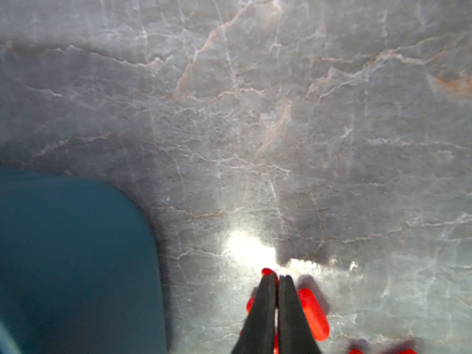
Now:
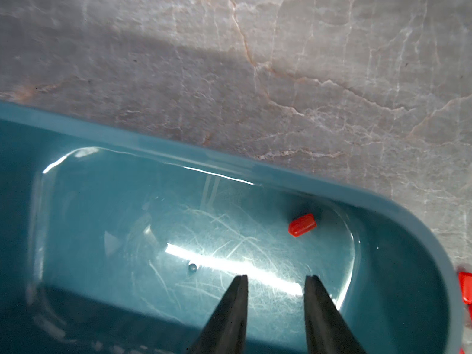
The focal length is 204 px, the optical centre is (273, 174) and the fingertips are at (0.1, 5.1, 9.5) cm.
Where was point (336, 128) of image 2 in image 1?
[98, 103]
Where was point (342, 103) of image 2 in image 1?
[93, 71]
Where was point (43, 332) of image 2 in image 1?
out of view
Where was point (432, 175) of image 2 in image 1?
[217, 140]
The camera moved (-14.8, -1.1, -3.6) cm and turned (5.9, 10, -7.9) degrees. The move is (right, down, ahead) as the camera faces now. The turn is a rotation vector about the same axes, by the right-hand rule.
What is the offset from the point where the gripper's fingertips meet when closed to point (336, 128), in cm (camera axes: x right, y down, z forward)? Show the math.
Same point in image 1: (98, 103)
Lens distortion: small
Without the rotation = (98, 103) rotated by (-5.9, -10, 7.9) degrees = (47, 86)
Disparity in x = 47 - 336 = -289 px
Pixels from centre = 47 - 273 = -226 px
Depth = (focal length × move right - pixels from centre × move ahead) / disparity = (204 × (-14.8) - (-226) × (-3.6)) / (-289) = (-3019.2 - 813.6) / (-289) = -3832.8 / (-289) = 13.3 cm
Right of the camera ≈ 4.1 cm
Down from the camera ≈ -2.8 cm
Offset = (right, down, depth) - fingertips = (4.1, -2.8, 13.3) - (0.1, 5.1, 9.5) = (4.0, -7.9, 3.8) cm
Between the fingers? no
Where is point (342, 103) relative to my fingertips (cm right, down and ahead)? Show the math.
Same point in image 1: (93, 71)
Lens distortion: small
Without the rotation = (93, 71) rotated by (-5.9, -10, 7.9) degrees = (49, 51)
Disparity in x = 49 - 342 = -293 px
Pixels from centre = 49 - 273 = -224 px
Depth = (focal length × move right - pixels from centre × move ahead) / disparity = (204 × (-14.8) - (-224) × (-3.6)) / (-293) = (-3019.2 - 806.4) / (-293) = -3825.6 / (-293) = 13.1 cm
Right of the camera ≈ 4.5 cm
Down from the camera ≈ -4.2 cm
Offset = (right, down, depth) - fingertips = (4.5, -4.2, 13.1) - (0.1, 5.1, 9.5) = (4.4, -9.3, 3.6) cm
Between the fingers? no
